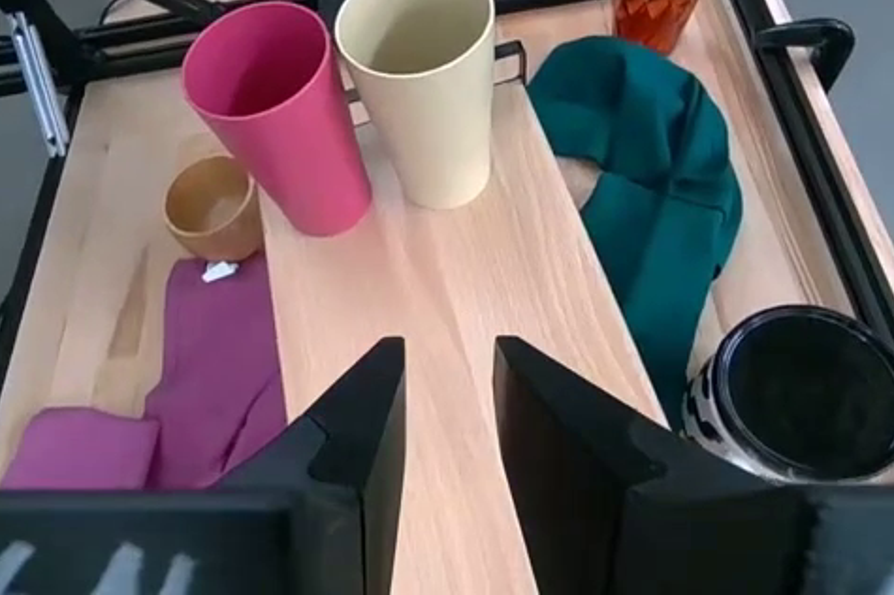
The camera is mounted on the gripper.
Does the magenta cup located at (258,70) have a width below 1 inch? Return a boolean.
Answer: false
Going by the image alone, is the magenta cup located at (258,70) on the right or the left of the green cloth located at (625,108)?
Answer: left
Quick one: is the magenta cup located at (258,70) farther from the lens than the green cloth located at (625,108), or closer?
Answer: closer
